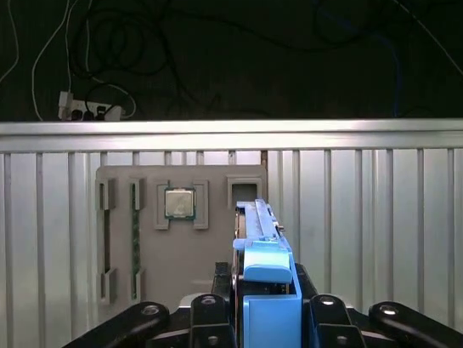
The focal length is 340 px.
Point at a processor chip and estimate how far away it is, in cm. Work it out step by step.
Position in the image: (180, 198)
Endpoints: (180, 188), (180, 219)
Span in the image = 219 - 188 = 31 px
Physical span ≈ 3.6 cm
Distance from the camera = focal length * physical span / span in the image = 340 * 3.6 / 31 = 39.5 cm
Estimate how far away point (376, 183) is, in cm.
42.3
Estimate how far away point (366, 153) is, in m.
0.422
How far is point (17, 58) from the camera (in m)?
1.235
